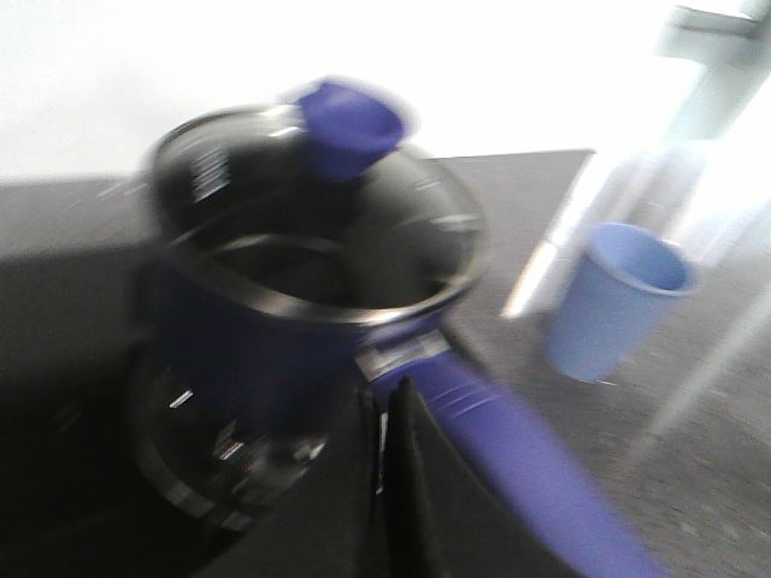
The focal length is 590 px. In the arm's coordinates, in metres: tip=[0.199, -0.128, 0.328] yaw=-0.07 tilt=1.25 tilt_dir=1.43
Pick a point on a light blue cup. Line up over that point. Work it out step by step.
Light blue cup: pixel (611, 322)
Spot straight below the gripper: below the image
Gap right in the image ~ 0.206 m
Gap up in the image ~ 0.236 m
Image right, in the arm's axes = (cos(yaw), sin(yaw)) = (cos(-0.07), sin(-0.07)) = (0.998, -0.070)
Image up, in the arm's axes = (-sin(yaw), cos(yaw)) = (0.070, 0.998)
Move = gap right * image right + gap up * image up = 0.206 * (0.998, -0.070) + 0.236 * (0.070, 0.998) = (0.222, 0.221) m
New position = tip + move = (0.199, -0.128) + (0.222, 0.221) = (0.421, 0.093) m
Length of the move = sqrt(0.222**2 + 0.221**2) = 0.313 m
Lined up already (within 0.02 m)? 0.313 >= 0.02, so no
